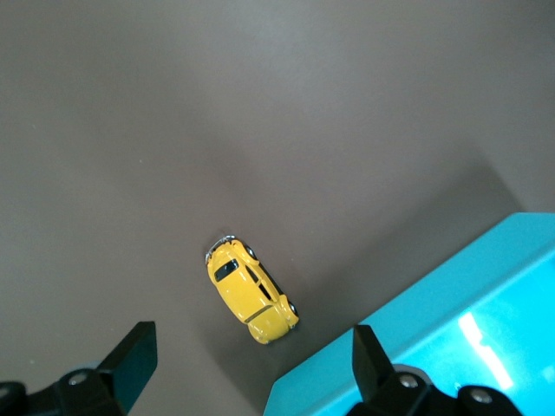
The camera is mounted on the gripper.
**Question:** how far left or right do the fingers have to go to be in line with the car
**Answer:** Roughly 1.2cm to the left.

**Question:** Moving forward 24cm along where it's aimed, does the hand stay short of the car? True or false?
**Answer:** False.

